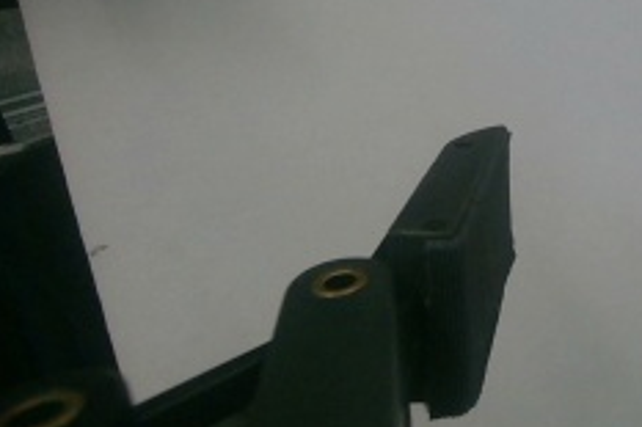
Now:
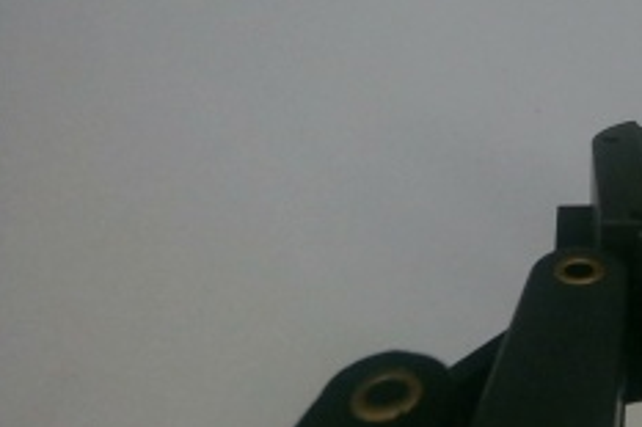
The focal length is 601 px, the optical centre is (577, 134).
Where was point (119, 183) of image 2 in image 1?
[517, 133]
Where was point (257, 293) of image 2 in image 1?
[629, 240]
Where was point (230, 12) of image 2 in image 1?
[583, 23]
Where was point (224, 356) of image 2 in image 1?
[609, 280]
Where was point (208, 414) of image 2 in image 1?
[602, 319]
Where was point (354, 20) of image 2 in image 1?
out of view
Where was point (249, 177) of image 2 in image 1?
[613, 152]
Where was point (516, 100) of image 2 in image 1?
out of view
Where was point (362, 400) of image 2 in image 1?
on the gripper
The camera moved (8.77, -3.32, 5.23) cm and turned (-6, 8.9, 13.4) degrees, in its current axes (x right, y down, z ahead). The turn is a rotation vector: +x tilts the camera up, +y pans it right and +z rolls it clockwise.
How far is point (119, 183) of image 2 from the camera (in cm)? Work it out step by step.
Match in image 1: (517, 133)
Lens distortion: small
Corrected for the turn = (517, 133) rotated by (6, -8.9, -13.4) degrees = (415, 95)
Shift in x = 415 − 119 = 296 px
Pixels from centre = 415 − 577 = -162 px
Depth = (focal length × move right − pixels from centre × move ahead) / shift = (601 × 8.77 − (-162) × 5.23) / 296 = (5270.77 − (-847.26)) / 296 = 6118.03 / 296 = 20.7 cm
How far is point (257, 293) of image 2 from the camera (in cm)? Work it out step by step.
Match in image 1: (629, 240)
Lens distortion: small
Corrected for the turn = (629, 240) rotated by (6, -8.9, -13.4) degrees = (552, 172)
Shift in x = 552 − 257 = 295 px
Pixels from centre = 552 − 577 = -25 px
Depth = (focal length × move right − pixels from centre × move ahead) / shift = (601 × 8.77 − (-25) × 5.23) / 295 = (5270.77 − (-130.75)) / 295 = 5401.52 / 295 = 18.3 cm
